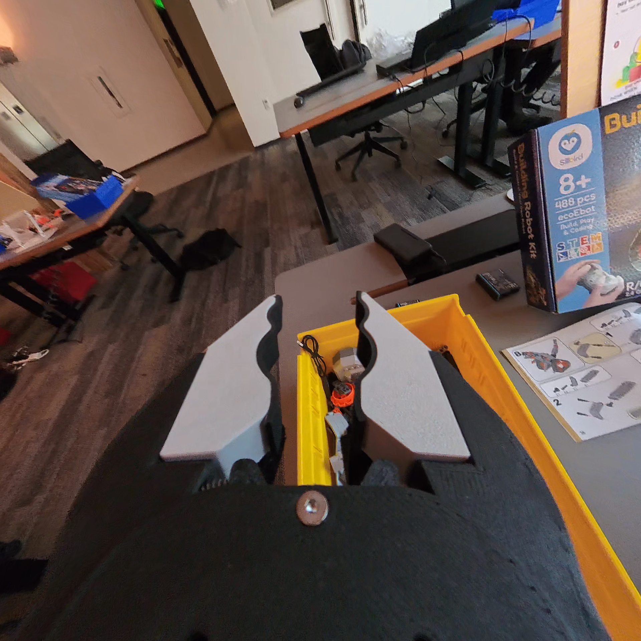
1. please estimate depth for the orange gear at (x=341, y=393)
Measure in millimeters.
Looks like 368 mm.
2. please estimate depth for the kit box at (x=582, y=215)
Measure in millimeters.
Looks like 318 mm.
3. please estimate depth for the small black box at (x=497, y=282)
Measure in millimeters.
Looks like 432 mm.
